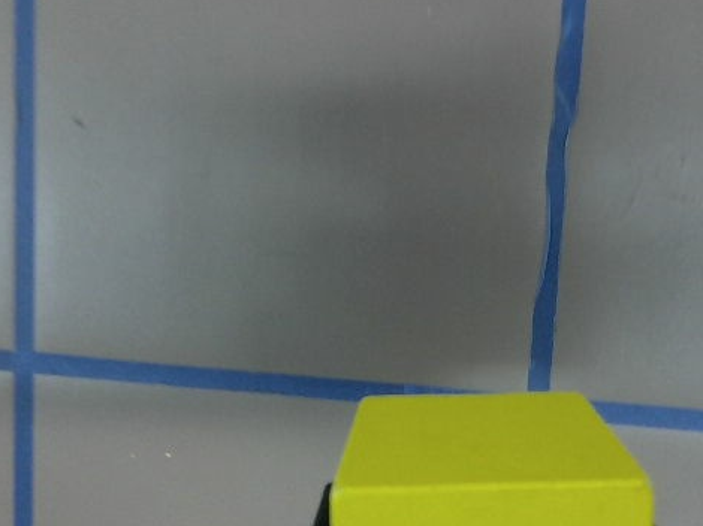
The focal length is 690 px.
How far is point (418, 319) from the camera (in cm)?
31.4
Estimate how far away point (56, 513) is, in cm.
33.7
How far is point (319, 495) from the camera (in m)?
0.32
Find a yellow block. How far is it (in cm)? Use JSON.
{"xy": [483, 508], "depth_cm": 10.4}
